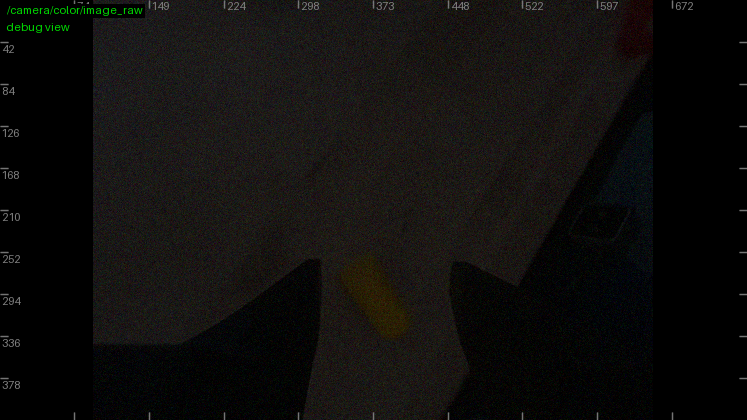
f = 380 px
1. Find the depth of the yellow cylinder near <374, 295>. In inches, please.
10.9
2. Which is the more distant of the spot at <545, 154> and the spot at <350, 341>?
spot at <545, 154>
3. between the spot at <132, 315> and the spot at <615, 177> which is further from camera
spot at <615, 177>
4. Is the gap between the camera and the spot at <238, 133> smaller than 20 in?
yes
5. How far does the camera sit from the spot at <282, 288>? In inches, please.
3.3
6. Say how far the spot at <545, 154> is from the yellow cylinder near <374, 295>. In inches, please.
9.4
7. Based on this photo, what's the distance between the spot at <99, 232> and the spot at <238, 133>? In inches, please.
4.1
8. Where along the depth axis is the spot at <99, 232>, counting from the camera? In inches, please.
8.3
